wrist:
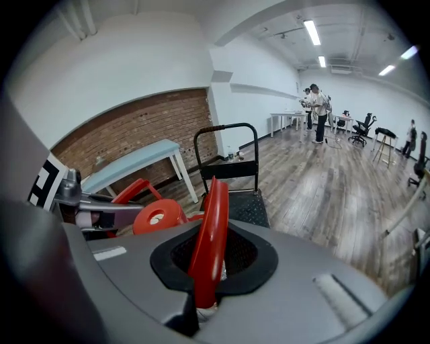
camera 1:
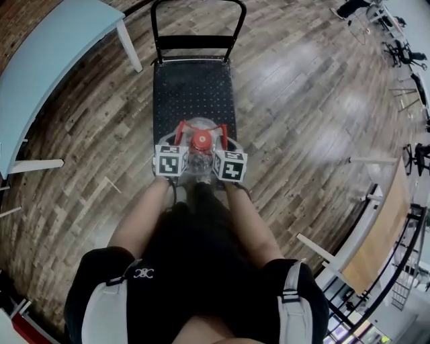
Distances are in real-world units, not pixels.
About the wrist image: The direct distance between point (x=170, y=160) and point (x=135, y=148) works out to 0.55m.
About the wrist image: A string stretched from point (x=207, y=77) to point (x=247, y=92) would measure 1.14m.
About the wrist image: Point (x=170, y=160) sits 1.53m from the camera.
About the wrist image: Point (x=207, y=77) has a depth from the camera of 1.25m.
